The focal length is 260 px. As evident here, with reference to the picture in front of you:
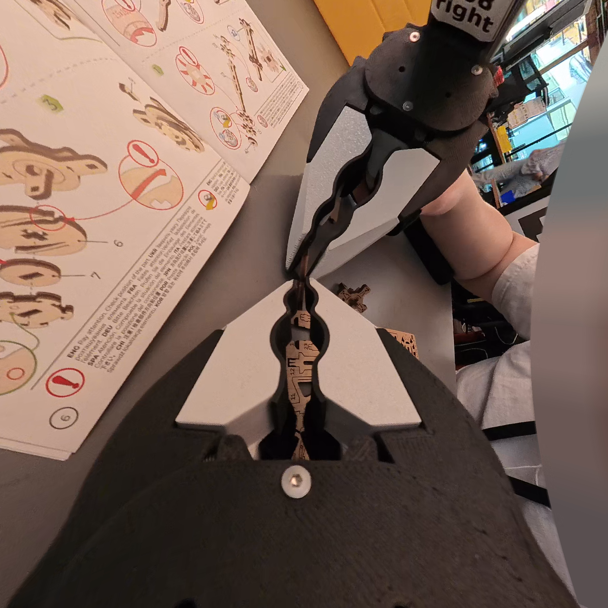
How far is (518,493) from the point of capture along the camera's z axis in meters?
0.251

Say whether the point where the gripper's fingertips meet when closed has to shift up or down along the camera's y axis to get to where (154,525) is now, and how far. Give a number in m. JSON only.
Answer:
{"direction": "down", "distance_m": 0.053}

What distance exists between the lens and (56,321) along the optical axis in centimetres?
7.9

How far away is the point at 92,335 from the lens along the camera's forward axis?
0.084 meters

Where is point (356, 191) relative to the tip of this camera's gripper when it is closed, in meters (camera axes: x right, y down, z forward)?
(0.044, -0.079, 0.059)

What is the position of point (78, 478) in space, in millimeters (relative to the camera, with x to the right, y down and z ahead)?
(-70, 54, 79)

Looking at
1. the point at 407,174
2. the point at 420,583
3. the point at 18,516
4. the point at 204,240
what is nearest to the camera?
the point at 420,583

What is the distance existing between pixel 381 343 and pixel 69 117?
13.0 cm

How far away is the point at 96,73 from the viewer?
0.095m

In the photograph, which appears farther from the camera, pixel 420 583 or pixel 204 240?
pixel 204 240

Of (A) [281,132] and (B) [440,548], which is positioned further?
(A) [281,132]

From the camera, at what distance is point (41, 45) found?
0.084 metres

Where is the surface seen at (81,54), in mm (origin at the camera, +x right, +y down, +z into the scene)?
(-81, -91, 93)

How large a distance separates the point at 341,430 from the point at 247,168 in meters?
0.154

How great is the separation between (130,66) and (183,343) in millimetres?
133

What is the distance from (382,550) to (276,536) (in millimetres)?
17

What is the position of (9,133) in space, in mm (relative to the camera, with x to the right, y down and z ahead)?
(-87, -51, 76)

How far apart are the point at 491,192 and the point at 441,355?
393.0 cm

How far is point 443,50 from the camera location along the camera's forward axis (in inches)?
5.75

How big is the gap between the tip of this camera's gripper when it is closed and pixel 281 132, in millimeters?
123

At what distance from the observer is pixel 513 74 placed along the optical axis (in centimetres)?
160.1

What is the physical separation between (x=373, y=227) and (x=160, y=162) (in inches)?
4.24

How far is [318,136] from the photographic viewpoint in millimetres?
151

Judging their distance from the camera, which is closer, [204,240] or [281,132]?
[204,240]

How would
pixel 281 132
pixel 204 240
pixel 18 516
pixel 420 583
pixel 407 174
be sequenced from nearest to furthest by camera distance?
pixel 420 583 → pixel 18 516 → pixel 204 240 → pixel 407 174 → pixel 281 132

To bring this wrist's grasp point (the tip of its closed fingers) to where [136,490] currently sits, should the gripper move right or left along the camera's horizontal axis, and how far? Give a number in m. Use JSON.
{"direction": "left", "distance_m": 0.034}

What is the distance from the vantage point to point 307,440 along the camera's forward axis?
5.61 inches
